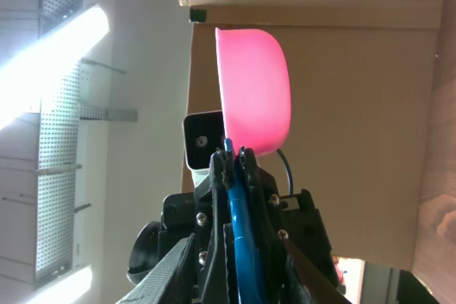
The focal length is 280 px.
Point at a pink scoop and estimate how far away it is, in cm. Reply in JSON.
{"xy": [253, 79], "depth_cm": 13.7}
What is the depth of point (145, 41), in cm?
230.7
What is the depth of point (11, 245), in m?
1.997
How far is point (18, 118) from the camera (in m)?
1.917
